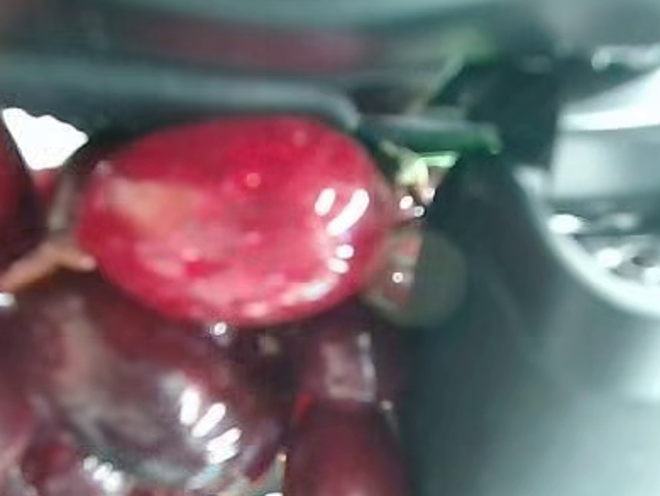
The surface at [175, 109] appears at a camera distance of 0.062 m.
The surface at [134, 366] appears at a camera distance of 0.062 m.
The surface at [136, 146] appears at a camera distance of 0.061 m.
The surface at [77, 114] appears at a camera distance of 0.062 m.
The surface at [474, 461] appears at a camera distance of 0.060 m.
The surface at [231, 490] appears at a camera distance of 0.069 m.
